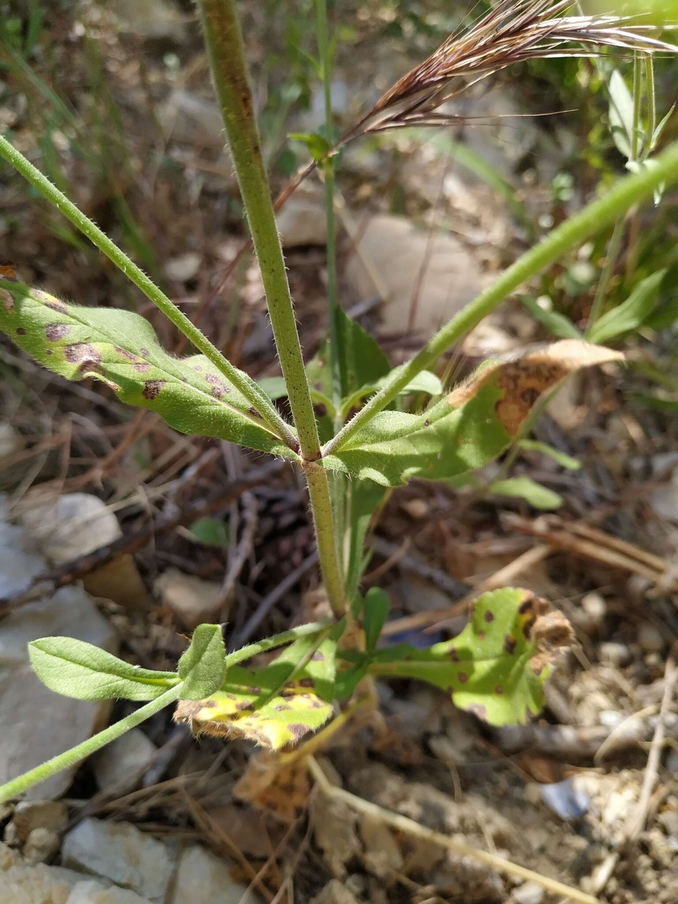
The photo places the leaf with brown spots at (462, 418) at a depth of 158 millimetres.
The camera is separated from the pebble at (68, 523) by 224 millimetres.
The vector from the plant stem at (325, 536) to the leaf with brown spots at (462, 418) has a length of 36 millimetres.
